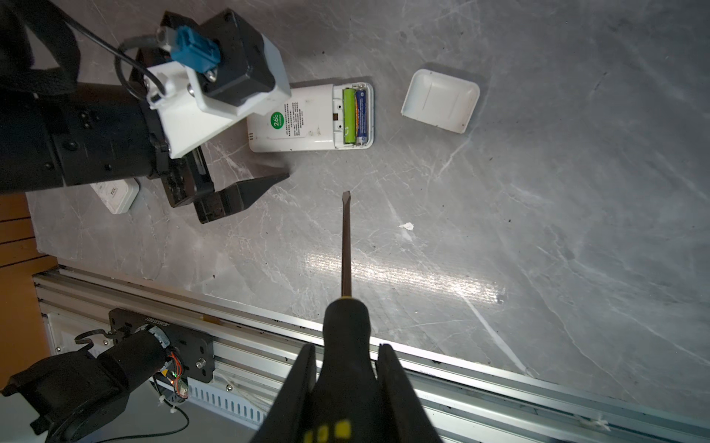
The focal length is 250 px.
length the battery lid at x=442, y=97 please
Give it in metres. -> 0.06 metres.
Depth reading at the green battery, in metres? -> 0.22 metres.
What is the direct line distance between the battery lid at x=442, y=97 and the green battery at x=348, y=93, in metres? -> 0.08 metres.
